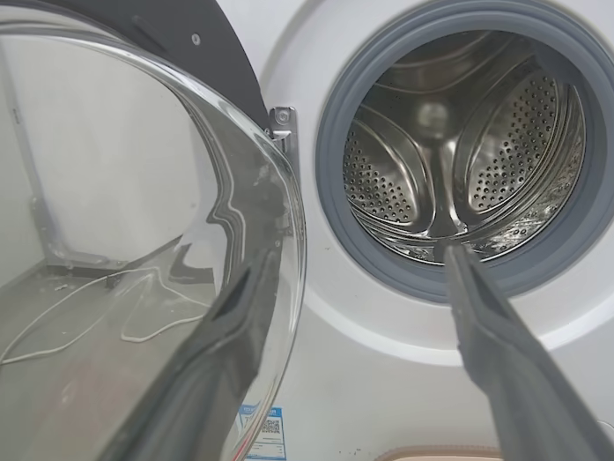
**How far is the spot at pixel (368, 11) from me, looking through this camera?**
Roughly 41.8 cm.

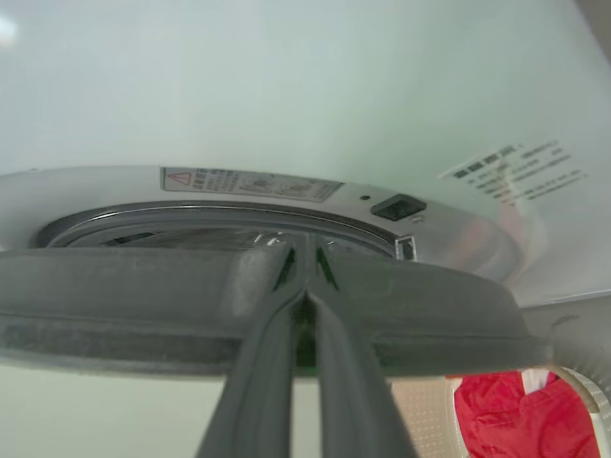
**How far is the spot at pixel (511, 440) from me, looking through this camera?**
Roughly 44.1 cm.

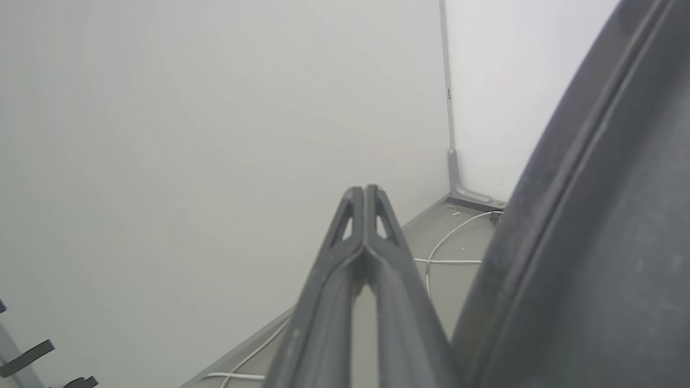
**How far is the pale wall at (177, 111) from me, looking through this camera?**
Roughly 72.0 cm.

